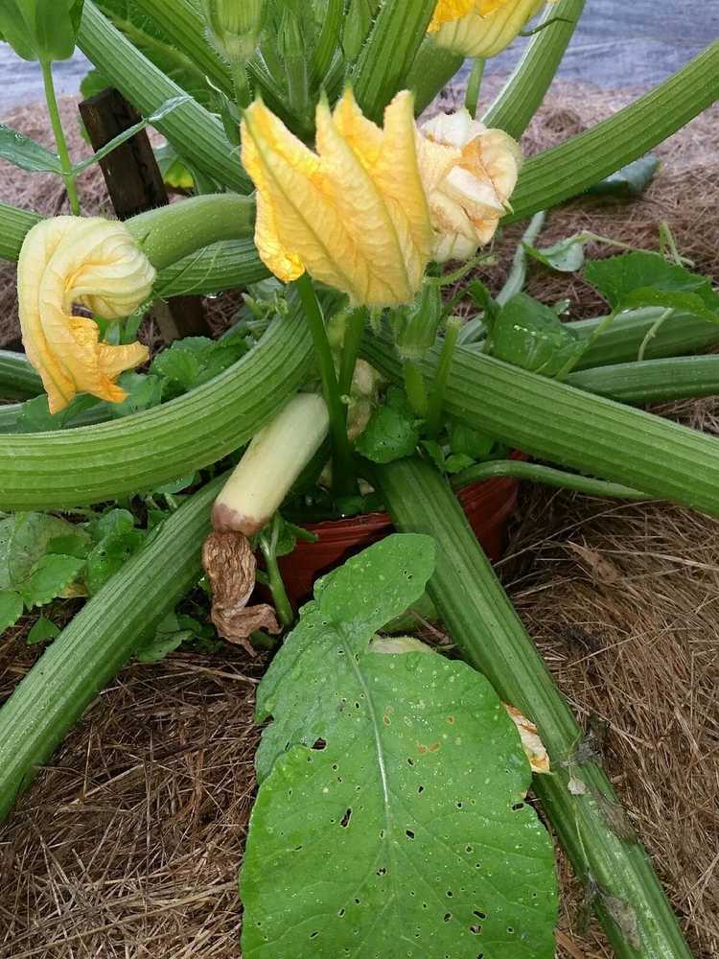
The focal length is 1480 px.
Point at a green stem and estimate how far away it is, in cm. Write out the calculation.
Location: (328, 388)
Edge pixels: (305, 273), (349, 492)
Size in pixels = √((349 − 305)² + (492 − 273)²) = 223 px
Real size ≈ 13.7 cm
Depth = focal length × real size / size in pixels = 1480 × 13.7 / 223 = 90.9 cm
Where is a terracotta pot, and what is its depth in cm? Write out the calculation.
Location: (379, 526)
Edge pixels: (281, 566), (515, 501)
Size in pixels = √((515 − 281)² + (566 − 501)²) = 243 px
Real size ≈ 16.6 cm
Depth = focal length × real size / size in pixels = 1480 × 16.6 / 243 = 101.1 cm
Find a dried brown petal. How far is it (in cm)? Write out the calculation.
Location: (235, 589)
Edge pixels: (220, 532), (252, 655)
Size in pixels = √((252 − 220)² + (655 − 532)²) = 127 px
Real size ≈ 7.8 cm
Depth = focal length × real size / size in pixels = 1480 × 7.8 / 127 = 90.9 cm
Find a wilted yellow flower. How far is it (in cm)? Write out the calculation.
Location: (342, 199)
Edge pixels: (260, 102), (411, 299)
Size in pixels = √((411 − 260)² + (299 − 102)²) = 248 px
Real size ≈ 11.3 cm
Depth = focal length × real size / size in pixels = 1480 × 11.3 / 248 = 67.4 cm
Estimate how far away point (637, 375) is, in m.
1.022
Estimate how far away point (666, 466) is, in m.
0.863
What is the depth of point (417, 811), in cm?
75.0
